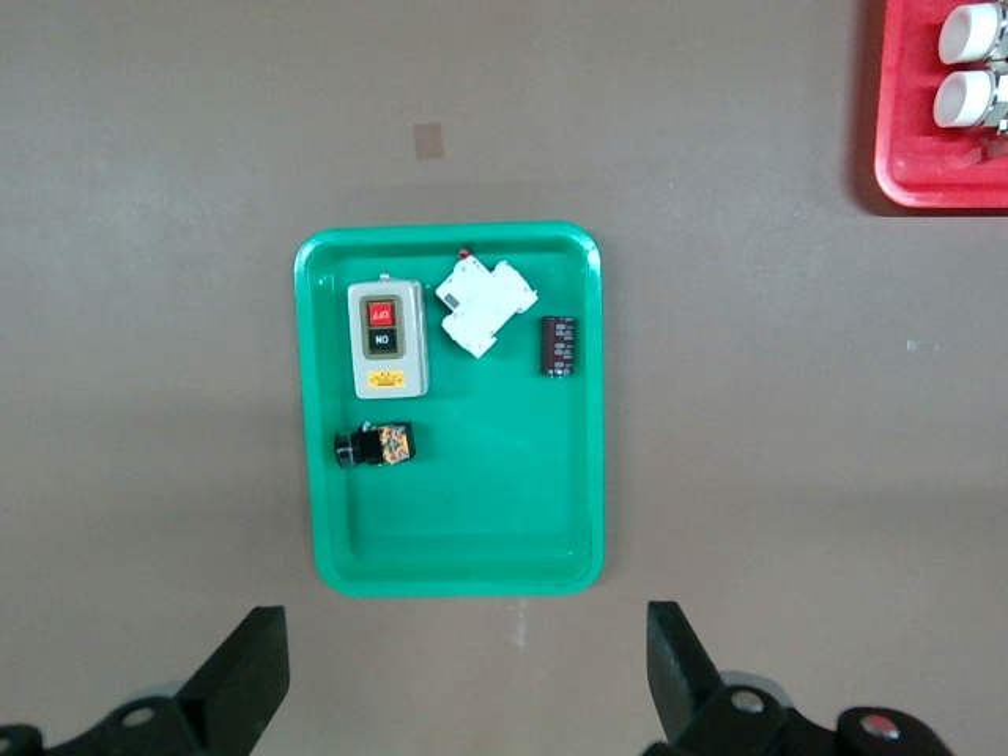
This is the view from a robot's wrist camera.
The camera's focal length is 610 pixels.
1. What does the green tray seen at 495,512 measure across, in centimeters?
~26.6cm
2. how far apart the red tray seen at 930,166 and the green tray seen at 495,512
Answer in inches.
~19.3in
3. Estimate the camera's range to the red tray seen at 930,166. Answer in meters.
~0.522m
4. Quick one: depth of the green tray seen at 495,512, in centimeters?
~57.7cm
